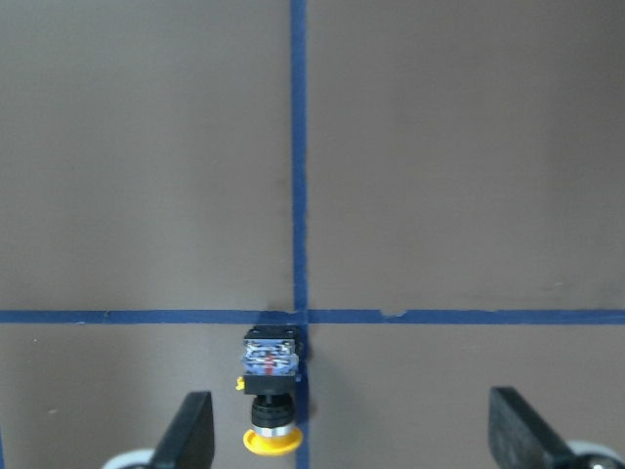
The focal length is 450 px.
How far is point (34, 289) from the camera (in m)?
0.367
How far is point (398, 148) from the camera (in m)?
0.324
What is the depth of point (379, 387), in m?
0.356
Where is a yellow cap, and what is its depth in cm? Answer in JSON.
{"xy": [261, 445], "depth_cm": 33.2}
